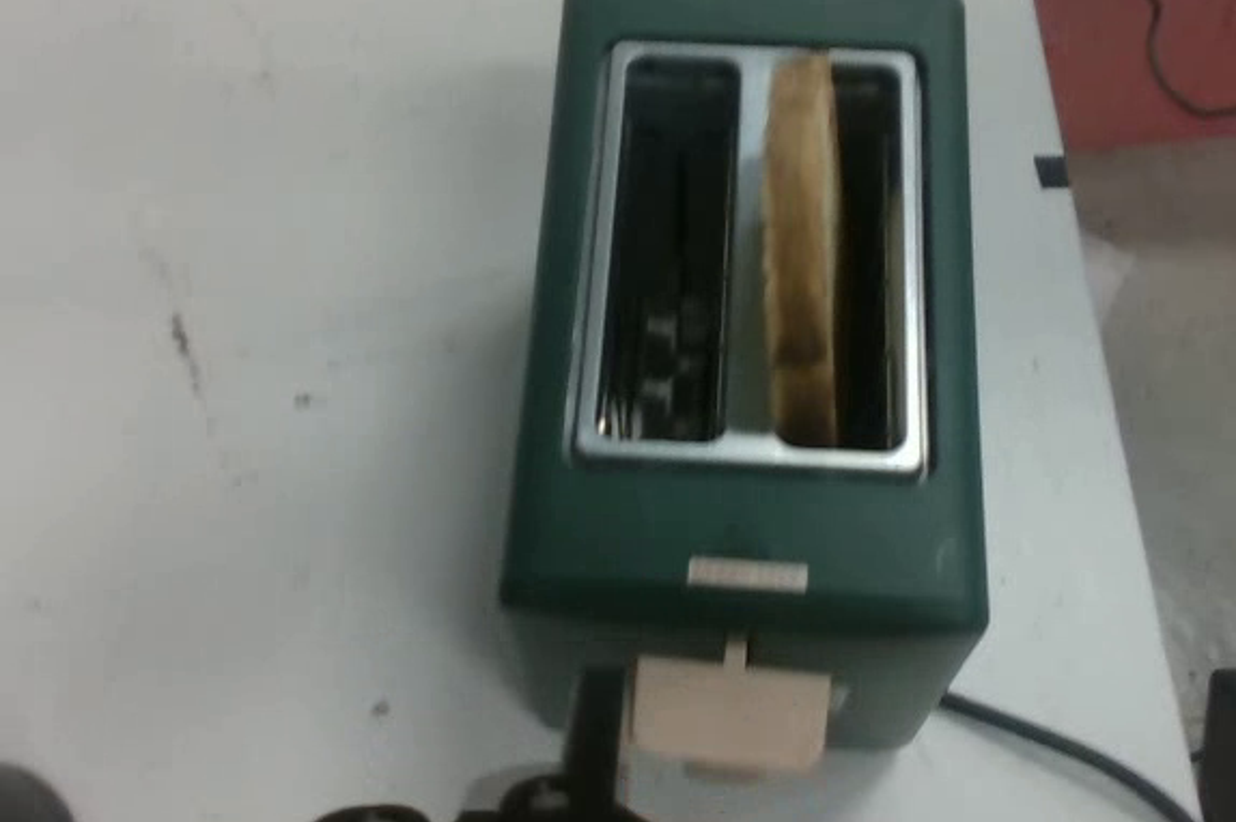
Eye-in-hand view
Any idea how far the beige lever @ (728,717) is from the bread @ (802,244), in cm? About 12.0 centimetres apart.
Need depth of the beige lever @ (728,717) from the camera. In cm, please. 33.0 centimetres.
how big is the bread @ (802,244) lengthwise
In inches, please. 4.1 inches end to end.
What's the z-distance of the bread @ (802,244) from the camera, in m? Looks like 0.314 metres.
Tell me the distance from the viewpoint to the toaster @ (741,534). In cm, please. 33.5 centimetres.
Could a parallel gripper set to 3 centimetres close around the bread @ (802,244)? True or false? true
